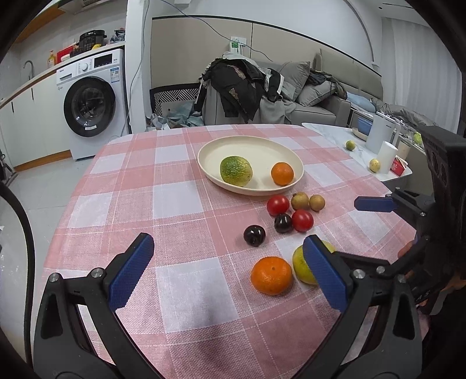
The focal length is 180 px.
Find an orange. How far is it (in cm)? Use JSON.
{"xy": [272, 274], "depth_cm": 14.5}
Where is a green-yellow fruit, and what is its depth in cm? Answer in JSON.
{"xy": [303, 273], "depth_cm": 14.9}
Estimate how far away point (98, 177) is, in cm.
28.7
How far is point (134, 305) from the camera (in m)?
0.13
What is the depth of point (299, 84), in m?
1.34
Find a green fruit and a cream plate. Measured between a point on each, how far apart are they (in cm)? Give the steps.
Green fruit: at (235, 169), depth: about 25.8 cm
Cream plate: at (262, 153), depth: about 37.9 cm
Difference across the image: about 7.8 cm
Depth difference = 37.9 - 25.8 = 12.1 cm
Total distance = sqrt(difference across the image^2 + depth difference^2) = sqrt(7.8^2 + 12.1^2) = 14.4 cm
